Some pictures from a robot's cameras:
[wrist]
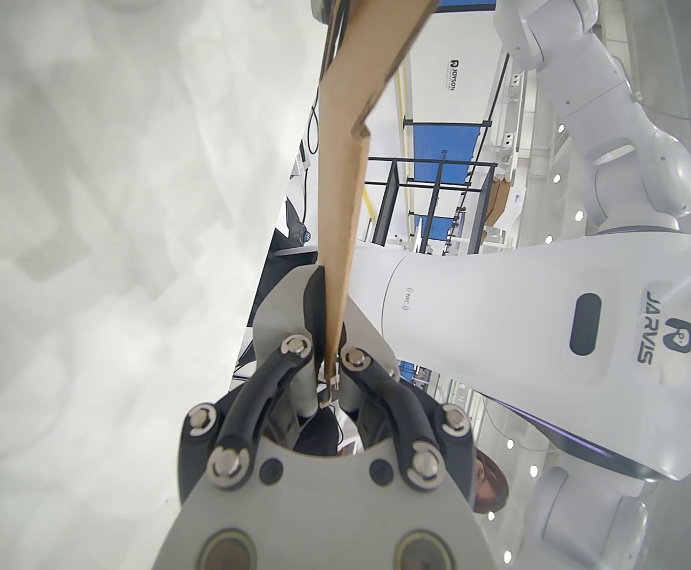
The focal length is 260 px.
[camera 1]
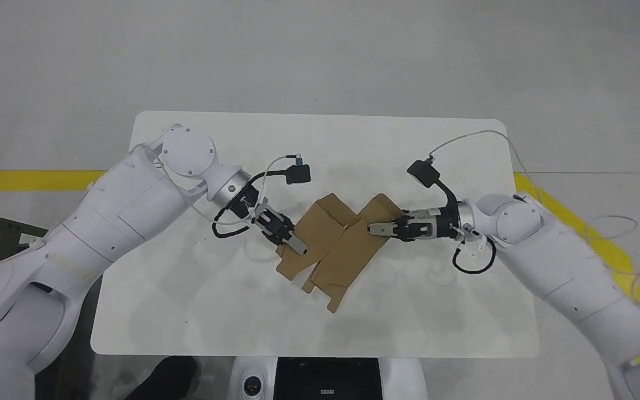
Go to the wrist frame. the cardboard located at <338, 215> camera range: 8 cm
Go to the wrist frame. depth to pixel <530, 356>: 30 cm
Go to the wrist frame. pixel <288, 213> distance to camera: 87 cm
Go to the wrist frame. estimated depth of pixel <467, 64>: 264 cm
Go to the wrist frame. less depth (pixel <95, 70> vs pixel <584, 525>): Pixel <95, 70>
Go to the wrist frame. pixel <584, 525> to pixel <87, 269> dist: 56 cm
